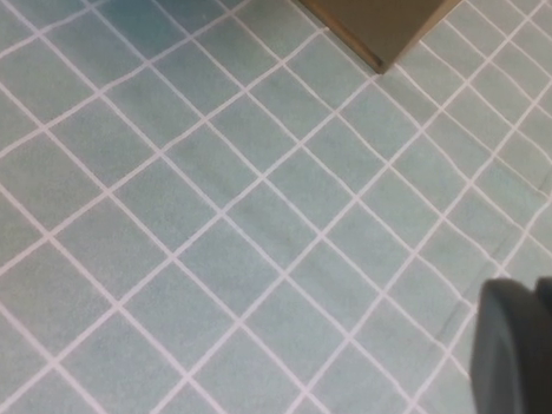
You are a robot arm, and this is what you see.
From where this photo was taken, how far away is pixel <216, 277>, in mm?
Somewhere near 371 millimeters.
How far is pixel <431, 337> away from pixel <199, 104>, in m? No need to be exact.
It's about 0.19 meters.
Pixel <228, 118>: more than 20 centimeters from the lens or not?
Yes
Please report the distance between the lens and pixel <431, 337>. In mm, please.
The depth is 408 millimeters.
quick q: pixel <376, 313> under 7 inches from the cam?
No
